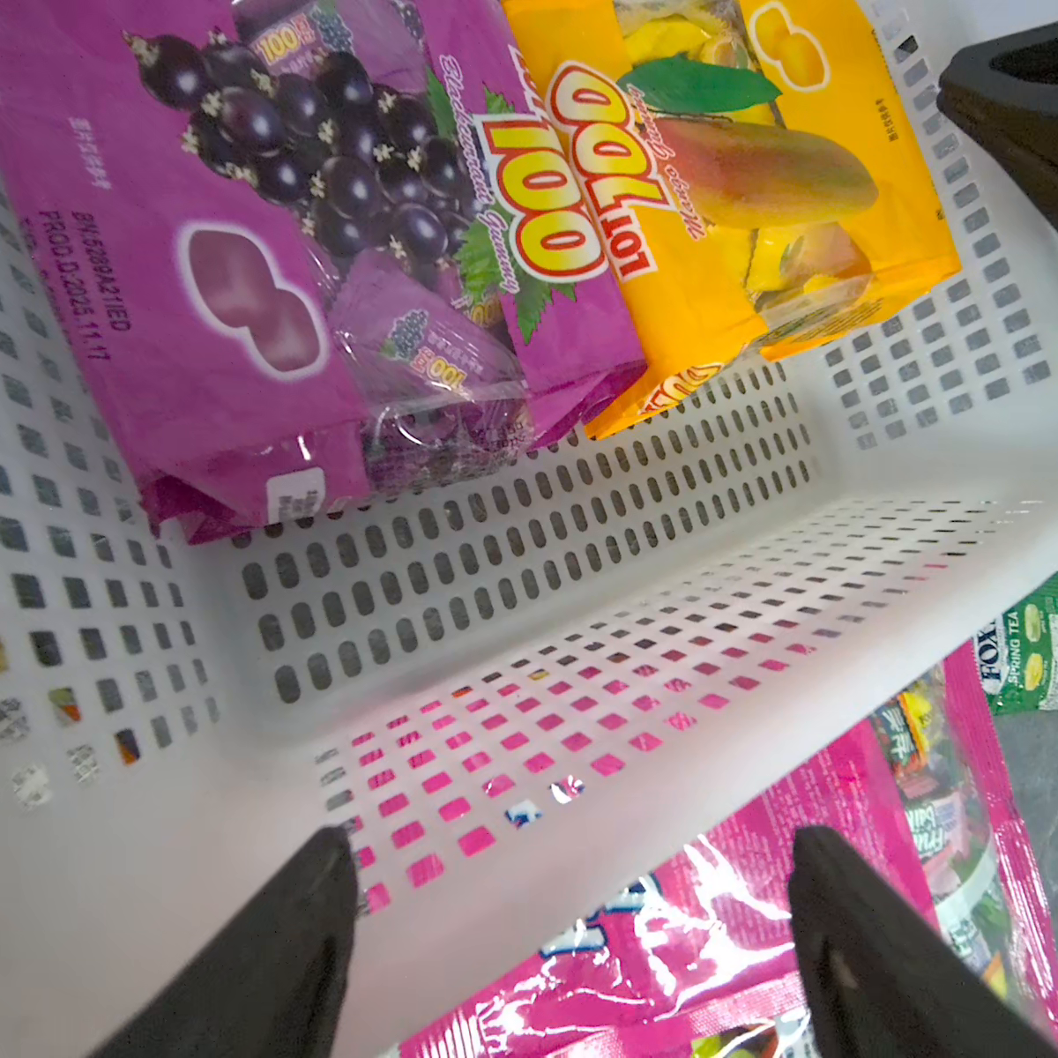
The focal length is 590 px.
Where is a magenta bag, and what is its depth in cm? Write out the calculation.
Pixel: (337, 324)
Opposite edges: (53, 300), (547, 125)
Size in pixels = √((547 - 53)² + (300 - 125)²) = 524 px
True size ≈ 13.5 cm
Depth = focal length · true size / size in pixels = 590 · 13.5 / 524 = 15.2 cm
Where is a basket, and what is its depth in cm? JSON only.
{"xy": [60, 714], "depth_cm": 10.7}
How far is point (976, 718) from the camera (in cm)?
26.6
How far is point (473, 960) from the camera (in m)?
0.10
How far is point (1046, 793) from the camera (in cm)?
32.2
